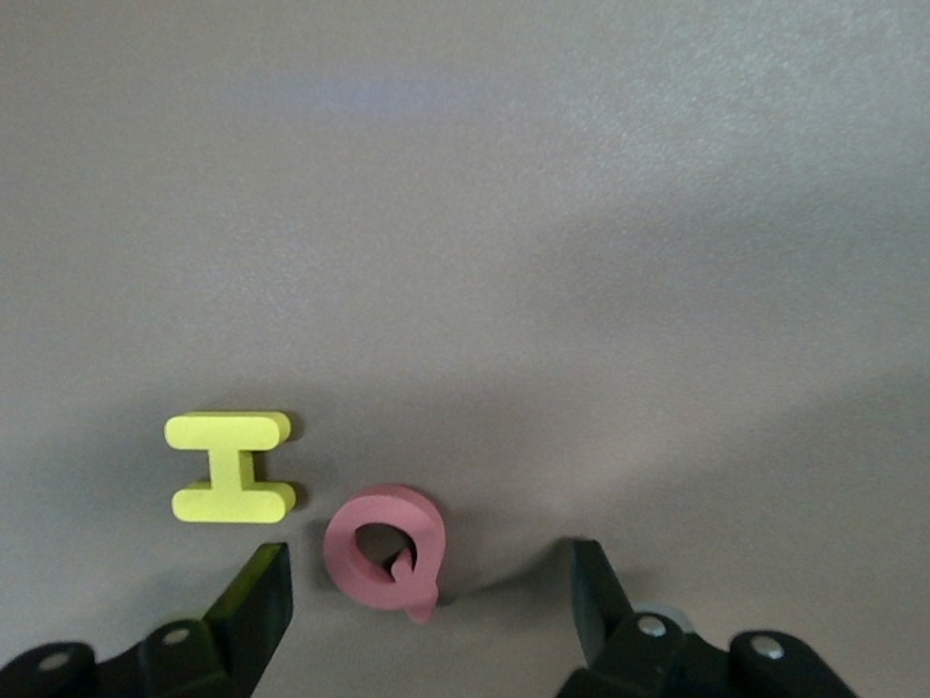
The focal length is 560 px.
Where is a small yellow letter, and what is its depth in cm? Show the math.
Location: (230, 498)
Edge pixels: (229, 412), (229, 522)
Size in pixels = 522 - 412 = 110 px
Physical size ~ 3.0 cm
Distance from the camera = focal length * physical size / size in pixels = 560 * 3.0 / 110 = 15.3 cm
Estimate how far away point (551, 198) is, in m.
0.140
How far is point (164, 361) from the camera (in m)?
0.152
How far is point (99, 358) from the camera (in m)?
0.154
